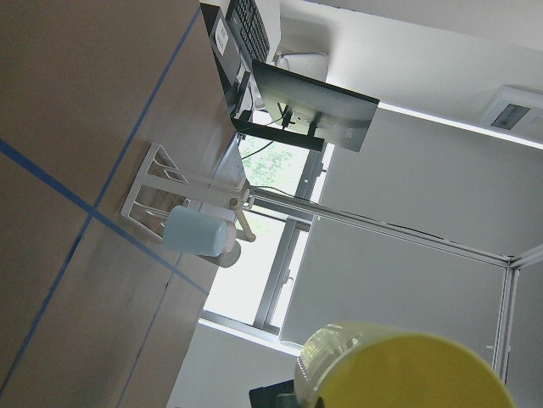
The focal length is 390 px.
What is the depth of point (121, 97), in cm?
54.2
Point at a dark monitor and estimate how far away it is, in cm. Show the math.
Position in the image: (316, 108)
Edge pixels: (259, 90), (369, 126)
Apparent size = sqrt((369 - 259)^2 + (126 - 90)^2) = 116 px
Actual size ≈ 31.5 cm
Distance = focal length * actual size / apparent size = 390 * 31.5 / 116 = 105.9 cm
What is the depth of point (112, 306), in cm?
68.5
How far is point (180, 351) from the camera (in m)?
1.156
